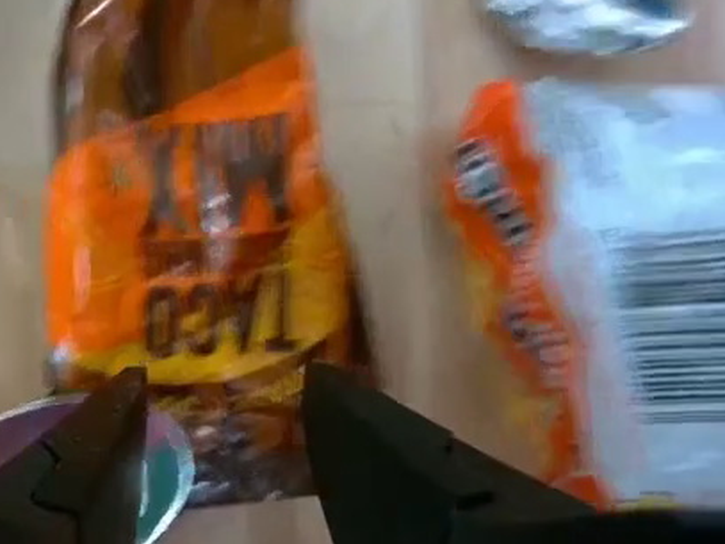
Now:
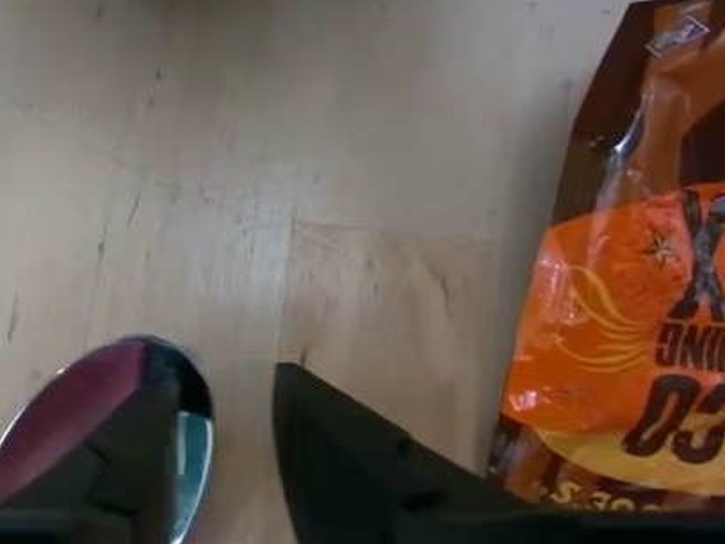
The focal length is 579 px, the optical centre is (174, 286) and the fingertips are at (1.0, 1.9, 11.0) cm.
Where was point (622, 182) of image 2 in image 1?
[81, 122]
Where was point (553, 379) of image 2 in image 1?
[73, 304]
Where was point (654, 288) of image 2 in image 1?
[122, 212]
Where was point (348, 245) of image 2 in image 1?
out of view
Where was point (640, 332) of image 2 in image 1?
[122, 252]
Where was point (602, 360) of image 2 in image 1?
[103, 281]
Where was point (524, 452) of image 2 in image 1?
[70, 372]
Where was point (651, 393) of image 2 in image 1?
[146, 303]
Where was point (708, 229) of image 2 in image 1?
[162, 154]
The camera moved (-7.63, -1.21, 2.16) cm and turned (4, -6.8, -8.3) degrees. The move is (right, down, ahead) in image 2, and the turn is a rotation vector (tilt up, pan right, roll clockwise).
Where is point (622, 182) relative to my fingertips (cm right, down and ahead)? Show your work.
Match in image 1: (81, 122)
Lens distortion: small
With the camera's turn undone = (81, 122) rotated by (-4, 6.8, 8.3) degrees = (172, 160)
Parallax in x = 172 − 622 = -450 px
Pixels from centre = 172 − 174 = -2 px
Depth = (focal length × move right − pixels from centre × move ahead) / parallax = (579 × (-7.63) − (-2) × 2.16) / (-450) = (-4417.77 − (-4.32)) / (-450) = -4413.45 / (-450) = 9.8 cm
Right of the camera = (x − centre x) × depth / focal length = (622 − 174) × 9.8 / 579 = 7.6 cm
Down from the camera = (y − centre y) × depth / focal length = (182 − 286) × 9.8 / 579 = -1.8 cm
From the fingertips = (right, down, depth) − fingertips = (7.6, -1.8, 9.8) − (1.0, 1.9, 11.0) = (6.6, -3.7, -1.2) cm
If I closed now, would that point be between the fingertips? no
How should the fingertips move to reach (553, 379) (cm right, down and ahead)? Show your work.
Match in image 1: (73, 304)
Lens distortion: small
With the camera's turn undone = (73, 304) rotated by (-4, 6.8, 8.3) degrees = (138, 334)
Parallax in x = 138 − 553 = -415 px
Pixels from centre = 138 − 174 = -36 px
Depth = (focal length × move right − pixels from centre × move ahead) / parallax = (579 × (-7.63) − (-36) × 2.16) / (-415) = (-4417.77 − (-77.76)) / (-415) = -4340.01 / (-415) = 10.5 cm
Right of the camera = (x − centre x) × depth / focal length = (553 − 174) × 10.5 / 579 = 6.9 cm
Down from the camera = (y − centre y) × depth / focal length = (379 − 286) × 10.5 / 579 = 1.7 cm
From the fingertips = (right, down, depth) − fingertips = (6.9, 1.7, 10.5) − (1.0, 1.9, 11.0) = (5.9, -0.2, -0.5) cm
If I closed now, would that point be between the fingertips? no
